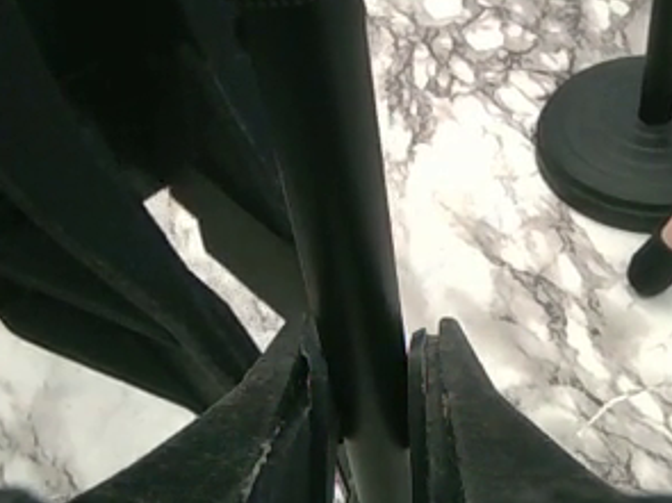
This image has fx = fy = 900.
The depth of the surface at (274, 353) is 12.4 centimeters.
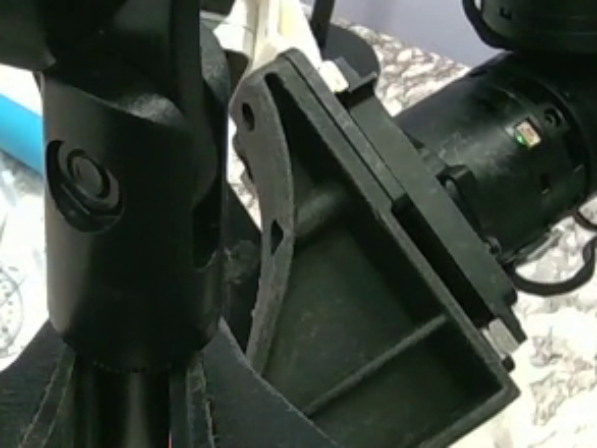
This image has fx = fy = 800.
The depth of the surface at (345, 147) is 20.3 centimeters.
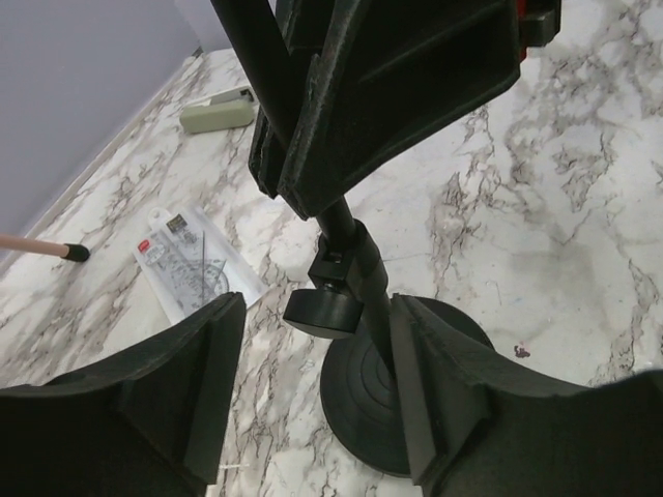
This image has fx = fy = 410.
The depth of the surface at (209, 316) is 11.6 centimeters.
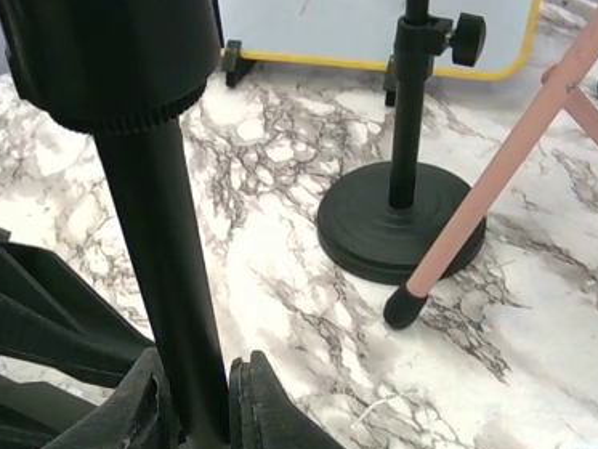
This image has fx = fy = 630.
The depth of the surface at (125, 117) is 7.4 centimeters.
